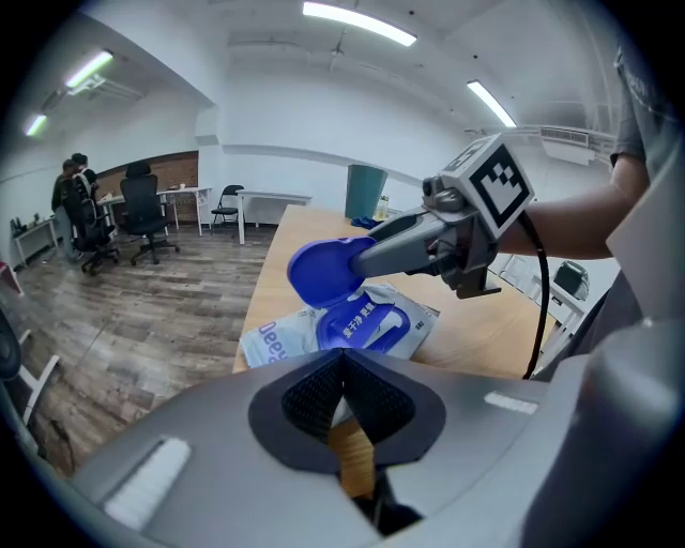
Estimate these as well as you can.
| depth of the pack | 0.16 m. |
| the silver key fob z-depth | Not in view. |
| depth at point 398,127 | 2.42 m. |
